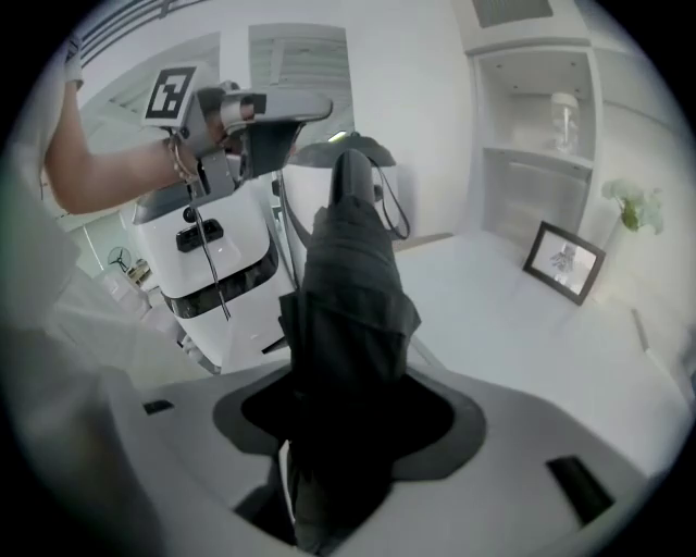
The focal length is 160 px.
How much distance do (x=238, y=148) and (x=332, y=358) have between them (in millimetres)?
214

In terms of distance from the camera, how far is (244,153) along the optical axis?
0.134m

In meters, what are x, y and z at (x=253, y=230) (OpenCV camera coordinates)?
(-0.376, -0.191, 0.571)

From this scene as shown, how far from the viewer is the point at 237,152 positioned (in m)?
0.125

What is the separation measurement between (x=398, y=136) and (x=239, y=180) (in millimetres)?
993

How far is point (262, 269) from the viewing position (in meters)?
0.614

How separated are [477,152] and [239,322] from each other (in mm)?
976

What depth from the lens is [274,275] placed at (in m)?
0.660

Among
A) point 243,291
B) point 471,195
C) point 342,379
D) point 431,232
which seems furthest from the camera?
point 431,232

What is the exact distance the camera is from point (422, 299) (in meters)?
0.243

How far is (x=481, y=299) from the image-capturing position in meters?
0.224

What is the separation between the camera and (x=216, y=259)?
1.619 feet

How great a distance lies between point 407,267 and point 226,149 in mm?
330

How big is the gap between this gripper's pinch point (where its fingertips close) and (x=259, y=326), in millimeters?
699

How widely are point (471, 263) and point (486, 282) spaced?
0.064 m

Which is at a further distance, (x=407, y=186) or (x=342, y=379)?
(x=407, y=186)

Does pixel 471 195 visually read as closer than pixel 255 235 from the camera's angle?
Yes

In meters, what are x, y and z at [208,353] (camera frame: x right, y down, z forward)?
(-0.643, 0.334, 0.567)

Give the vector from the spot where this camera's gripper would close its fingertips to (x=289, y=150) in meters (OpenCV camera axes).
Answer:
(-0.066, -0.208, 0.055)

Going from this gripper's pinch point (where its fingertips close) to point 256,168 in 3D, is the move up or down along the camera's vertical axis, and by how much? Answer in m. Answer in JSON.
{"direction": "up", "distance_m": 0.189}

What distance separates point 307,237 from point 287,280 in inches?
8.76

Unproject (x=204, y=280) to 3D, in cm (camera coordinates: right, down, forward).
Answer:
(-52.1, 0.3, 47.5)

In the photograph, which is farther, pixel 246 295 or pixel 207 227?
pixel 246 295

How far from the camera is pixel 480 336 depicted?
0.177m

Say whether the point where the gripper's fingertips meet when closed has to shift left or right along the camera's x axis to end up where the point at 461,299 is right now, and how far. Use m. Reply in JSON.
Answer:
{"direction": "right", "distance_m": 0.183}

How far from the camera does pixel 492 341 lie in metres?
0.168

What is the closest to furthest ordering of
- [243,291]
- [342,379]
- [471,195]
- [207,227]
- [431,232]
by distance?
1. [342,379]
2. [471,195]
3. [207,227]
4. [243,291]
5. [431,232]
